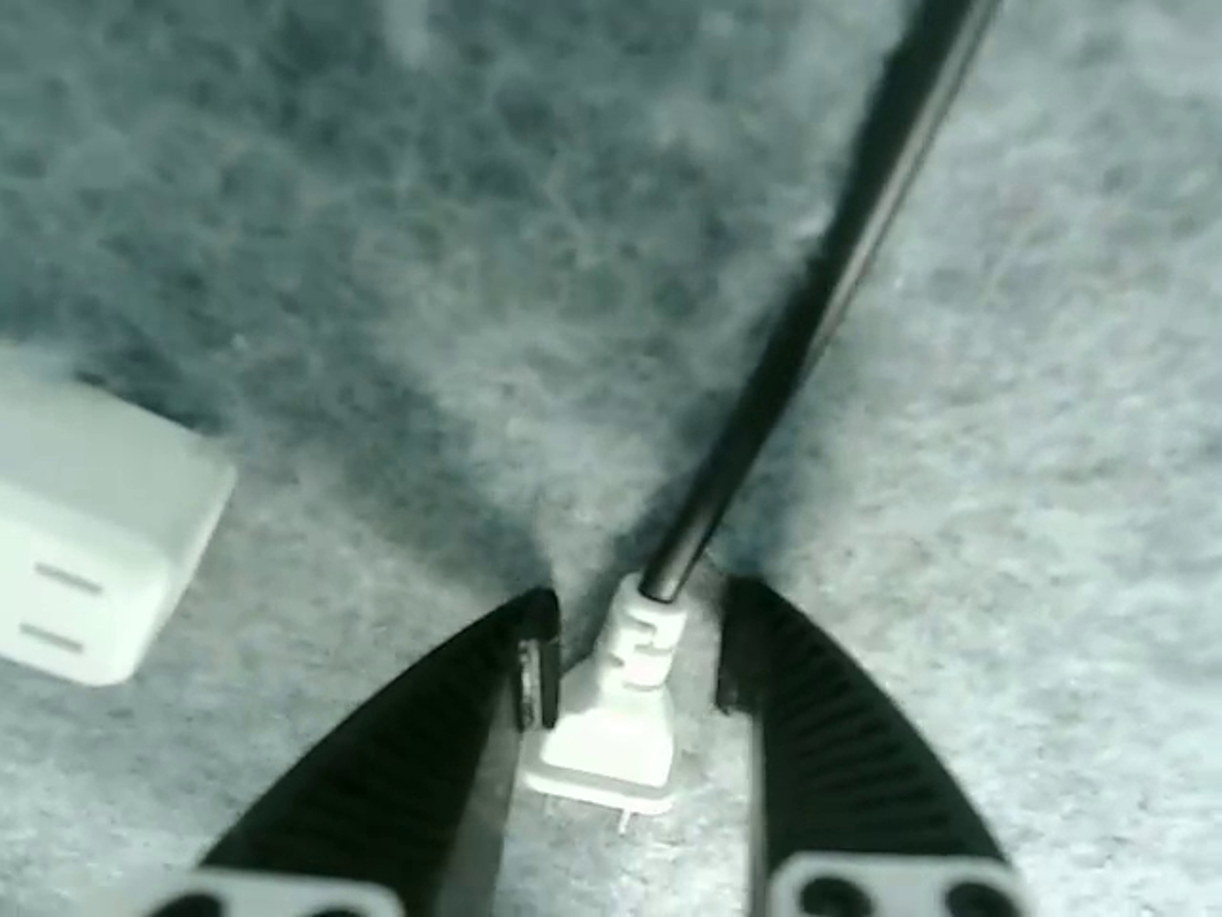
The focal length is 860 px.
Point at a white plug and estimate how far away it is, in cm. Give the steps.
Pixel: (111, 491)
Opposite edges: (17, 661), (123, 401)
Apparent span = √((123 - 17)² + (661 - 401)²) = 281 px
Actual span ≈ 3.4 cm
Distance from the camera = focal length · actual span / apparent span = 860 · 3.4 / 281 = 10.4 cm
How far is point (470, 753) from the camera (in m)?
0.09
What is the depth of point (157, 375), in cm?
9.5
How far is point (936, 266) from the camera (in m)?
0.08
